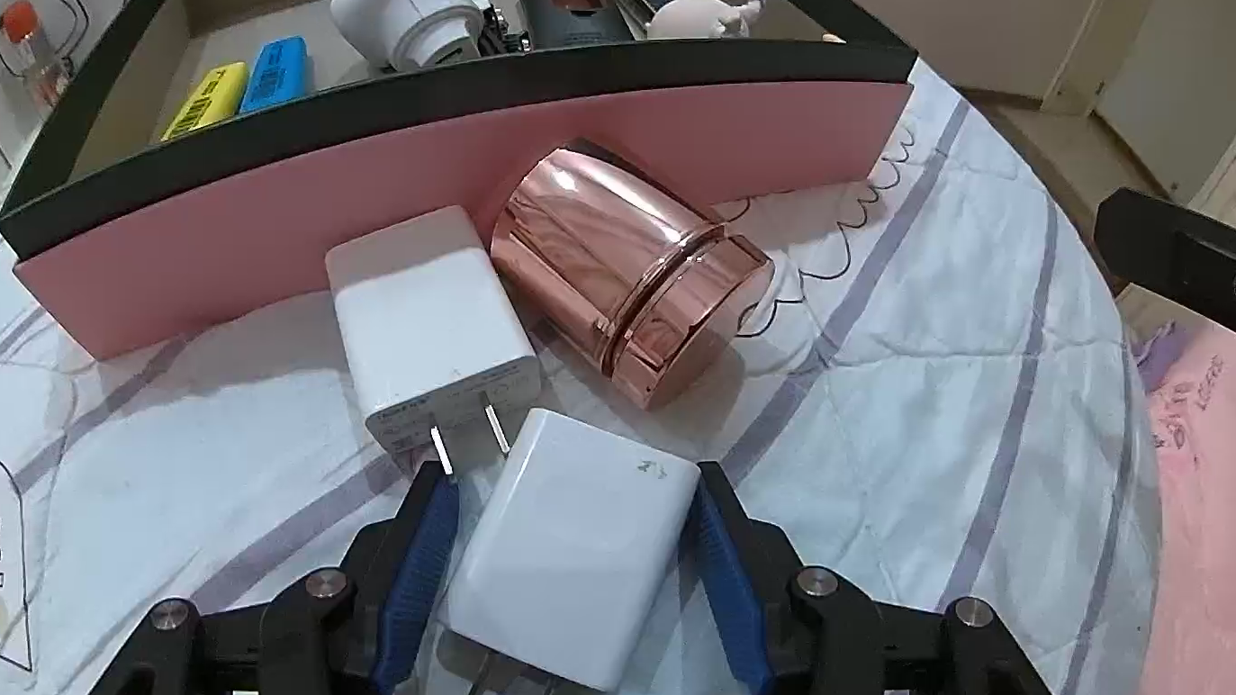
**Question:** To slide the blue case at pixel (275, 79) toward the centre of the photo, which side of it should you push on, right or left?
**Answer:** Left

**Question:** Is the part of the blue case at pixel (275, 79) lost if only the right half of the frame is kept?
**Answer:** Yes

